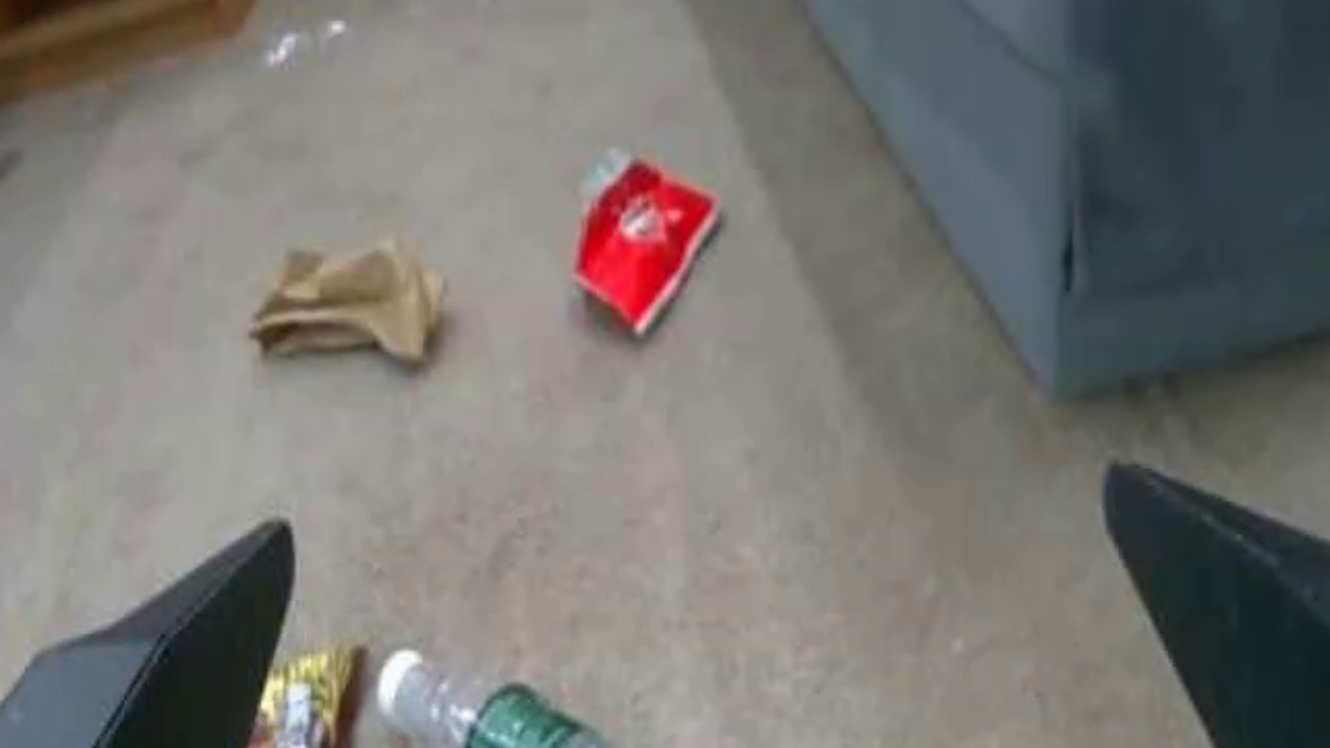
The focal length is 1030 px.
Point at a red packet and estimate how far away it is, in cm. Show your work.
Pixel: (645, 228)
Opposite edges: (584, 212), (687, 274)
Apparent size = √((687 − 584)² + (274 − 212)²) = 120 px
Real size ≈ 9.5 cm
Distance from the camera = focal length × real size / apparent size = 1030 × 9.5 / 120 = 81.5 cm
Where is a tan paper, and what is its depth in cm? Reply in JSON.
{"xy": [334, 301], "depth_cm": 88.1}
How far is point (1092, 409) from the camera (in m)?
0.656
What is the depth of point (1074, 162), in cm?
53.0
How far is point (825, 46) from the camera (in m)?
1.130
